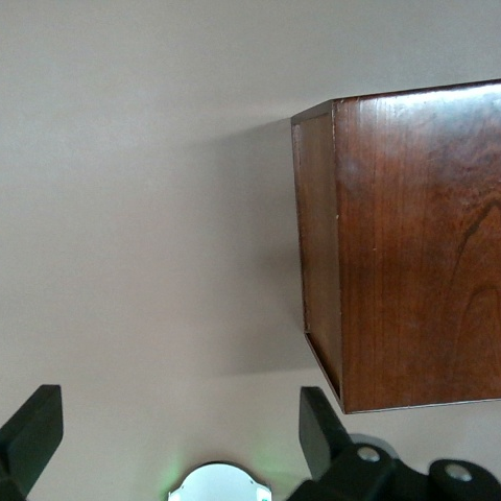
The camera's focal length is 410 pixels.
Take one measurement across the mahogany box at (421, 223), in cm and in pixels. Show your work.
Physical size ≈ 33.9 cm
Endpoints: (413, 91), (433, 403)
Size in the image = √((433 − 413)² + (403 − 91)²) = 313 px
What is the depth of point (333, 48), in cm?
56.5
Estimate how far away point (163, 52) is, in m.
0.572
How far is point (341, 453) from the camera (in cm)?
11.2
